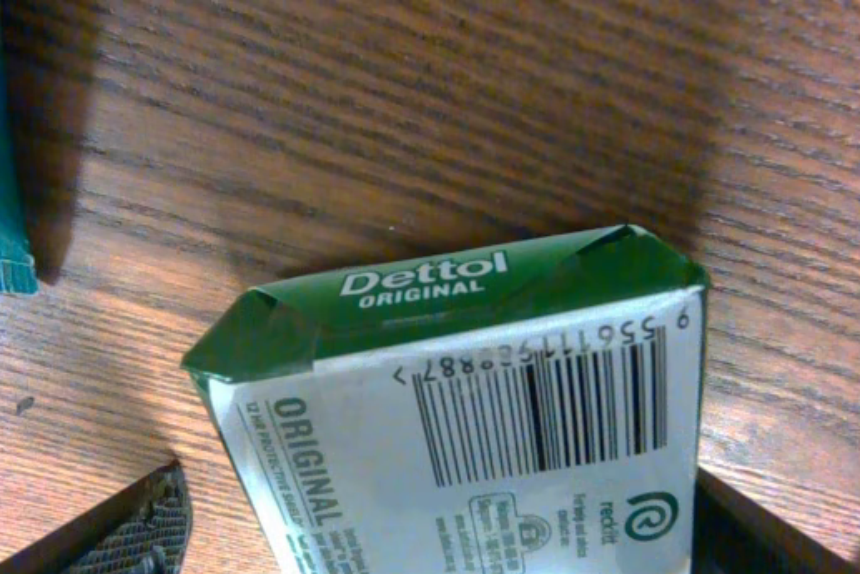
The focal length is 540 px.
Aiming the tool tip at the packet at (451, 393) without moving forward requires 0.2 in to the right and 1.6 in up.
